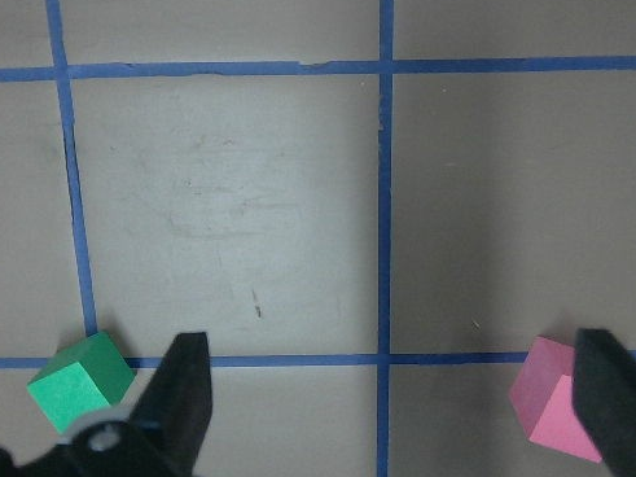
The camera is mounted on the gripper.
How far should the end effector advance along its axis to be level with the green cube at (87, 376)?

About 0.262 m.

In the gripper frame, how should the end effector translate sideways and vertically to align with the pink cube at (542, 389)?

Right by 0.130 m, down by 0.166 m.

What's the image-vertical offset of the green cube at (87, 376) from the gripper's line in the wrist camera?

Down by 0.154 m.

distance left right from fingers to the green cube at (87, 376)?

Left by 0.211 m.

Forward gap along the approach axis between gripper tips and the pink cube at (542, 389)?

About 0.274 m.

